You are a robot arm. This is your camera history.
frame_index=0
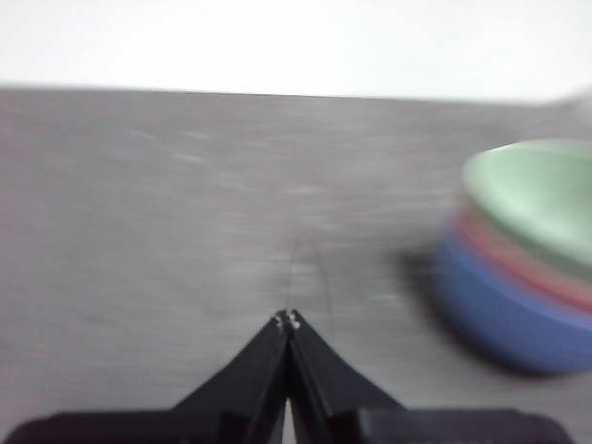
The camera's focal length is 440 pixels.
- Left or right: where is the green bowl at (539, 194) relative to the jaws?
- Hmm, right.
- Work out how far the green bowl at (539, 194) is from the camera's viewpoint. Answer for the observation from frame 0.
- Estimated at 345mm.
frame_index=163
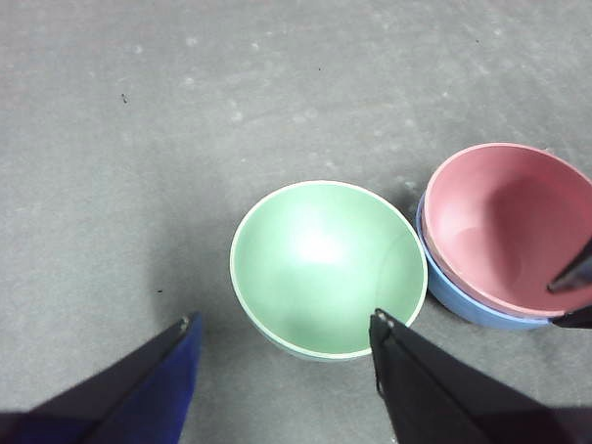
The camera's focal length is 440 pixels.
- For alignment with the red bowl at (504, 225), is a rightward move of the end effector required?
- yes
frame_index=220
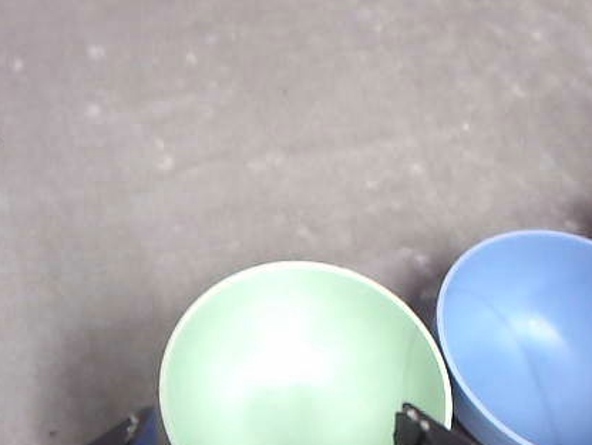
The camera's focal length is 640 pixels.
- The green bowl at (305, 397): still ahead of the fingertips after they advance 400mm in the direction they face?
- no
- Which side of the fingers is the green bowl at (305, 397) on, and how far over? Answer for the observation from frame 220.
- Roughly 18mm to the right.
